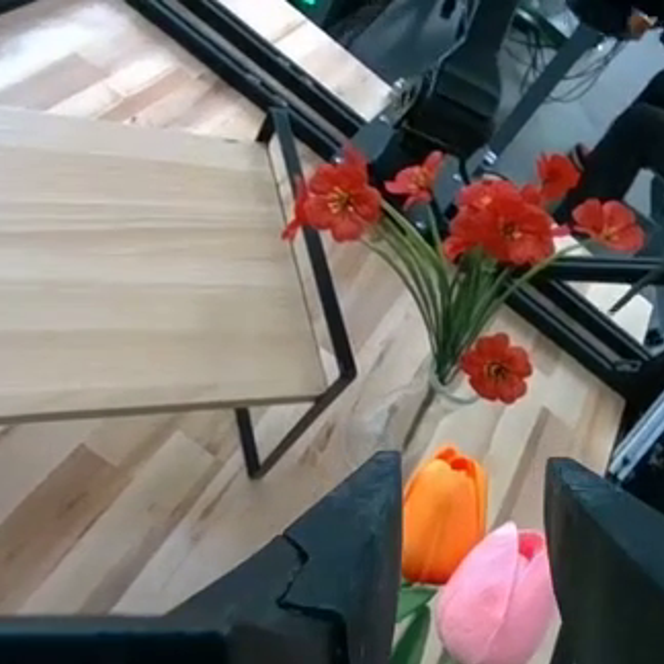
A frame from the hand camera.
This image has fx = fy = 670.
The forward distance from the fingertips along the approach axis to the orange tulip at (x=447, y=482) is 9.5 cm.
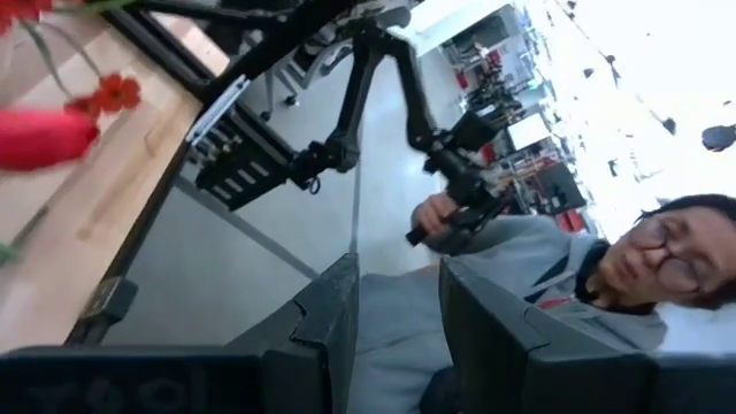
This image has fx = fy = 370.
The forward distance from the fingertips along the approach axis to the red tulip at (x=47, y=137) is 8.2 cm.
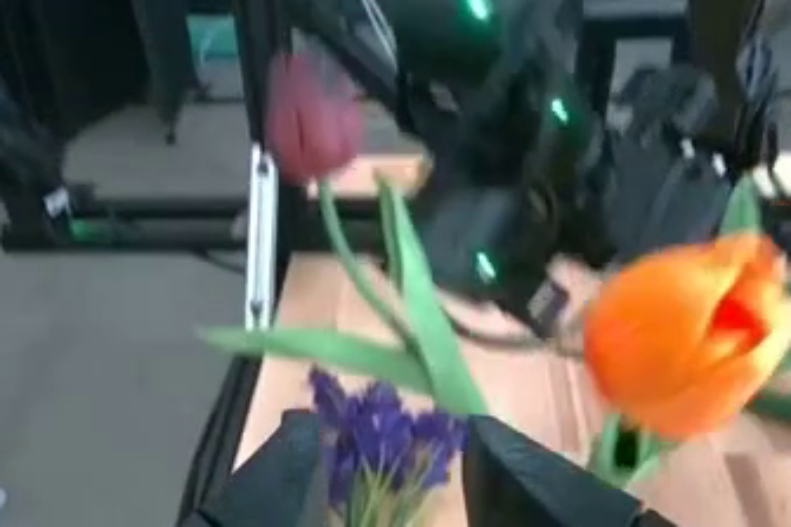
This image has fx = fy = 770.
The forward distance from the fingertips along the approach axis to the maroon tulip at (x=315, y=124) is 16.7 cm.
